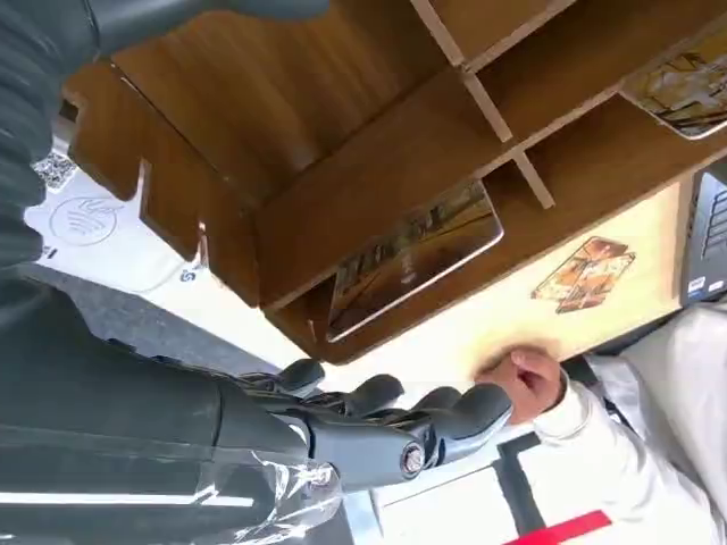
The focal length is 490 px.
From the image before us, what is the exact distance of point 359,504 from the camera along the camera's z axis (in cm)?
129.3

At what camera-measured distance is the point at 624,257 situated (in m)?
0.446

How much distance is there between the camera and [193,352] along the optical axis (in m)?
1.808

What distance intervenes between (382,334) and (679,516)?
30.15 inches

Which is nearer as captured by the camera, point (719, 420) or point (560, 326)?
point (560, 326)

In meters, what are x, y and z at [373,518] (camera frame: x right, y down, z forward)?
(0.027, 0.680, 1.347)

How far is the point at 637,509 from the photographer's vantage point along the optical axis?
0.682 metres

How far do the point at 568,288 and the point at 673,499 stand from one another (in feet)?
1.515

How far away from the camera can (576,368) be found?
958mm

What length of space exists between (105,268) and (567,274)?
37.0 centimetres

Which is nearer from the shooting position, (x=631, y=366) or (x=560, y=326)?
(x=560, y=326)

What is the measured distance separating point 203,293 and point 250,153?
6.02 inches

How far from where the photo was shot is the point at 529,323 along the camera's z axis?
1.674 feet

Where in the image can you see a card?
(414, 257)

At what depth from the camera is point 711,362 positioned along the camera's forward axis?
0.805 m

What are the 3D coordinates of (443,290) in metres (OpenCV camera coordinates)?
(0.028, 0.006, 0.174)

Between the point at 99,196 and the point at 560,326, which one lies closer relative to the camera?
the point at 99,196

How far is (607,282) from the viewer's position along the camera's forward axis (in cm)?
47.6
